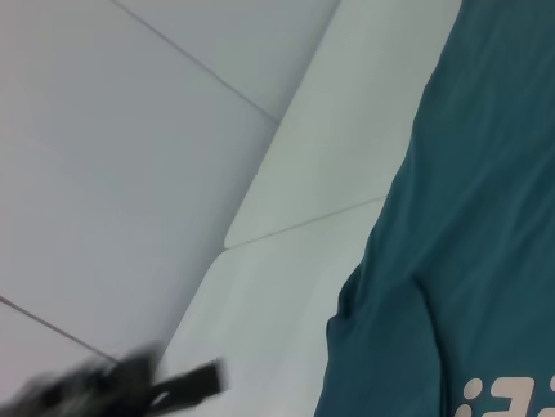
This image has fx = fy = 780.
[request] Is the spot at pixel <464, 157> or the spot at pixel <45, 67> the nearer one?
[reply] It's the spot at pixel <464, 157>.
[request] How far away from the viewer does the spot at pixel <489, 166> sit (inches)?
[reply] 22.1 inches or so.
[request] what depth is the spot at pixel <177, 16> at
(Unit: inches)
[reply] Depth: 40.2 inches.
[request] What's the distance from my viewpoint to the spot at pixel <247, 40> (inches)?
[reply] Its depth is about 42.0 inches.
